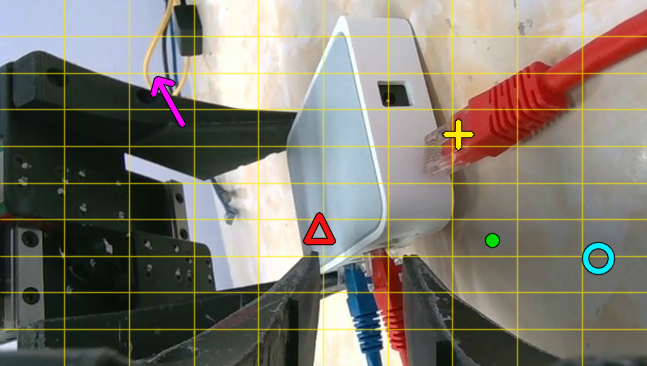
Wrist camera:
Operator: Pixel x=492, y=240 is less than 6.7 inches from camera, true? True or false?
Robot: True.
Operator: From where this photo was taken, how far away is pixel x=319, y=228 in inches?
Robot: 7 inches.
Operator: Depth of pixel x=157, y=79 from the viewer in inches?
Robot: 33 inches.
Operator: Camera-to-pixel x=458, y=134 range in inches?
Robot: 5 inches.
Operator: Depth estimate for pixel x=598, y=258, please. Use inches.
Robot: 4 inches.
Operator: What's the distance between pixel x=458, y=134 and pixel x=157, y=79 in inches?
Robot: 32 inches.
